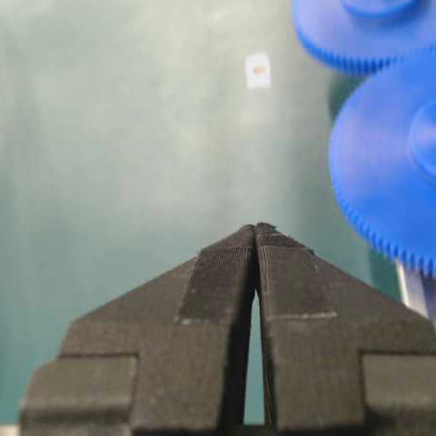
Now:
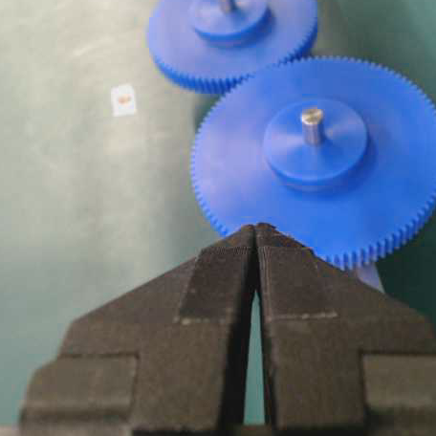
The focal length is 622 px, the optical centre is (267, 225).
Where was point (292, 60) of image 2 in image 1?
out of view
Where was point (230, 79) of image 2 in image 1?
[377, 61]
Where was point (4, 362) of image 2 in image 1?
hidden
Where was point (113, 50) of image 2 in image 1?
[251, 17]
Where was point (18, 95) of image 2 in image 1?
[154, 57]
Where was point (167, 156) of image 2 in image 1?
[299, 134]
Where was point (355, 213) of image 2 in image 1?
out of view
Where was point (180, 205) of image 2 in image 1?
[308, 186]
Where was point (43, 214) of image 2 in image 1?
[172, 181]
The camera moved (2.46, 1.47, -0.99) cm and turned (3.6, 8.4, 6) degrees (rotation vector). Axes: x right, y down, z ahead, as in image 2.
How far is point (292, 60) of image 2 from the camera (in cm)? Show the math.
Match in image 1: out of view, so can't triangulate
Depth ≈ 40.8 cm
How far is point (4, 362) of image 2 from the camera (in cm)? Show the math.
Match in image 1: hidden, so can't triangulate
Depth ≈ 37.7 cm
